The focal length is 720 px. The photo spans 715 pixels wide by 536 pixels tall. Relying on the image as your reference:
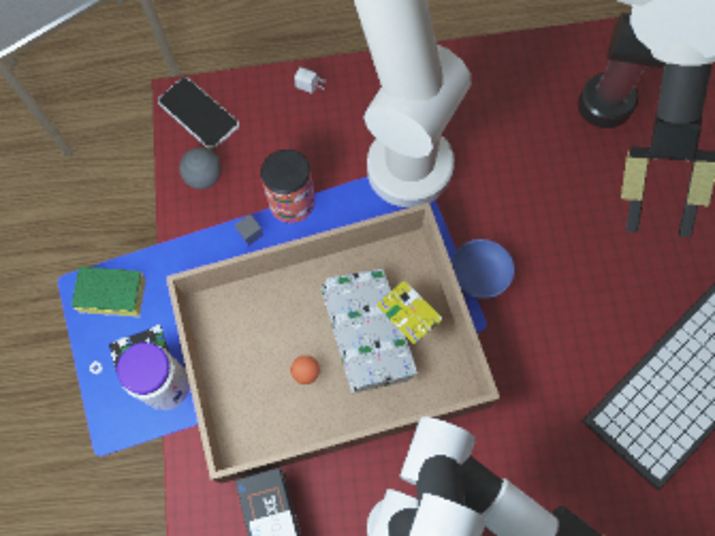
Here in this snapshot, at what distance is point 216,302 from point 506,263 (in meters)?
0.44

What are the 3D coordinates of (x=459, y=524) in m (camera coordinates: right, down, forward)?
(0.097, 0.245, 0.686)

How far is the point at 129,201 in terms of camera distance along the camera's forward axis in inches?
78.32

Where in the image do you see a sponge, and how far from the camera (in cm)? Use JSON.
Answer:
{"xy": [109, 291], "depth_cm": 107.1}

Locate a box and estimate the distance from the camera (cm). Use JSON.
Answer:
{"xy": [366, 332], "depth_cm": 102.3}

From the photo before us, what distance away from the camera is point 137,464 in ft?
5.69

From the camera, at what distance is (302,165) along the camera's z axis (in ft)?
3.47

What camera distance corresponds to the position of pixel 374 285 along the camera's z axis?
1.06 meters

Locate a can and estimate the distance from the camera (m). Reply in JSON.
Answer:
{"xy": [289, 184], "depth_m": 1.046}

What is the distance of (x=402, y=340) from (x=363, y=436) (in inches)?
6.08

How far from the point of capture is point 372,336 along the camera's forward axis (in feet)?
3.35

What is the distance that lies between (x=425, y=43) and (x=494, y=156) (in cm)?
35.5

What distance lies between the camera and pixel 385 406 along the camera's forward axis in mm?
1039

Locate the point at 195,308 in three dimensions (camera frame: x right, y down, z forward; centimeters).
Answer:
(-25.0, 6.3, 109.4)

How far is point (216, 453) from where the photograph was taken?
3.236ft

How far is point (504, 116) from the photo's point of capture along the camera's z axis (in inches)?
47.66

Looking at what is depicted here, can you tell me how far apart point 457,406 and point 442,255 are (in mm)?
217

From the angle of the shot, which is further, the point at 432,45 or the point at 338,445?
the point at 338,445
